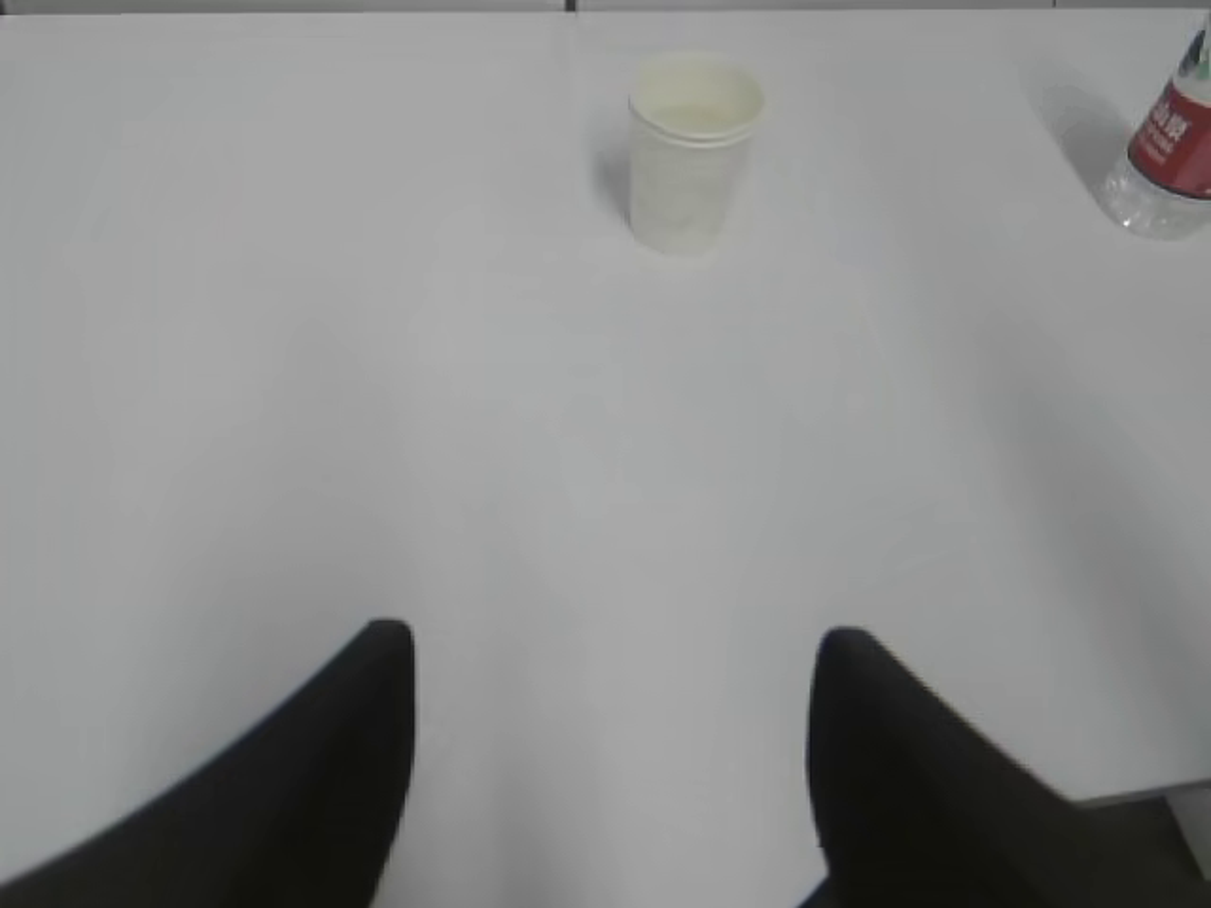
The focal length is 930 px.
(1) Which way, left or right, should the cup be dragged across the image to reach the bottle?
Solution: Right
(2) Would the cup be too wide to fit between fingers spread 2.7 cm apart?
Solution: Yes
